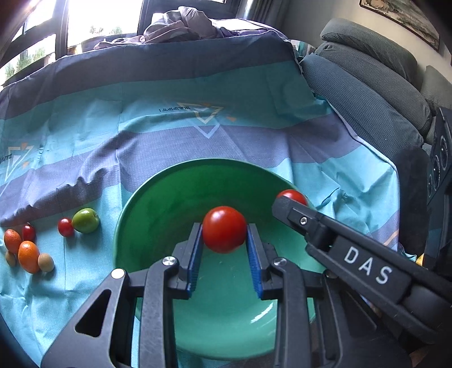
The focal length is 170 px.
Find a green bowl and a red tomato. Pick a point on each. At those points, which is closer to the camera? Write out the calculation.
Green bowl: pixel (223, 322), depth ≈ 14.2 cm
Red tomato: pixel (223, 224), depth ≈ 10.5 cm
Compare the depths: 10.5 < 14.2
Closer: red tomato
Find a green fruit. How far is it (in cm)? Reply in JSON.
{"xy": [85, 221], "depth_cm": 16.4}
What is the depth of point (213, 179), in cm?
21.9
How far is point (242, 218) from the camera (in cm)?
11.4
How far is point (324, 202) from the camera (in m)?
0.310
